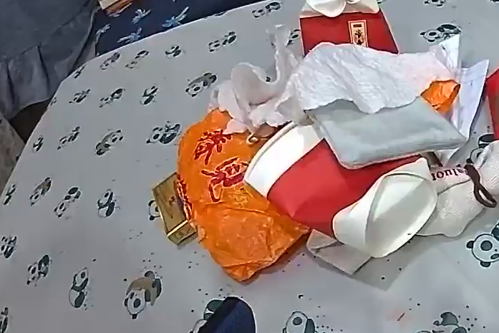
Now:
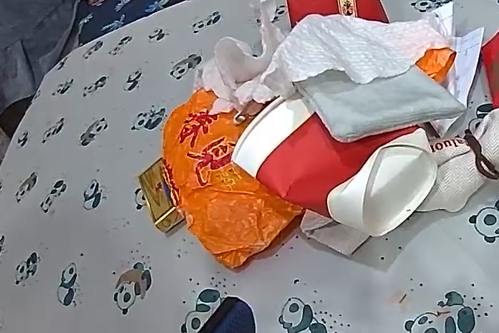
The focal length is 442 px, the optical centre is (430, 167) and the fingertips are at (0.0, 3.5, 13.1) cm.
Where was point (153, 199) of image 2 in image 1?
[166, 211]
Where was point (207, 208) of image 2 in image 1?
[219, 224]
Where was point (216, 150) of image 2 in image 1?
[229, 168]
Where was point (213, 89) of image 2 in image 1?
[228, 110]
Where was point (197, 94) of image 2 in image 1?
[212, 114]
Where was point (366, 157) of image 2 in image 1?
[371, 183]
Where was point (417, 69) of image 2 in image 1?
[423, 100]
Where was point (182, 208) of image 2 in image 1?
[195, 221]
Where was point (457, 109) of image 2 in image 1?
[458, 141]
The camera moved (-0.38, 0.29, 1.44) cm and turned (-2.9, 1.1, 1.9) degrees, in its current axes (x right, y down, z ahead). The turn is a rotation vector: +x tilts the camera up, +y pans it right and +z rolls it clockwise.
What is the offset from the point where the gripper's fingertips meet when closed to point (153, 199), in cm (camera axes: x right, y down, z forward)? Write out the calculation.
In image 1: (166, 211)
Lens distortion: too large to triangulate
Estimated depth ≈ 25.8 cm
Right of the camera ≈ -18.9 cm
Down from the camera ≈ 2.2 cm
From the fingertips = (right, down, depth) − fingertips = (-18.9, 2.2, 25.8) − (0.0, 3.5, 13.1) = (-18.9, -1.3, 12.7) cm
Would closing now pinch that exact spot? no
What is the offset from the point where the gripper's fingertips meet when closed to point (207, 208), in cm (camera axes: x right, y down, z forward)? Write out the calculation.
In image 1: (219, 224)
Lens distortion: too large to triangulate
Estimated depth ≈ 23.9 cm
Right of the camera ≈ -13.3 cm
Down from the camera ≈ 2.5 cm
From the fingertips = (right, down, depth) − fingertips = (-13.3, 2.5, 23.9) − (0.0, 3.5, 13.1) = (-13.3, -1.0, 10.8) cm
Would closing now pinch that exact spot? no
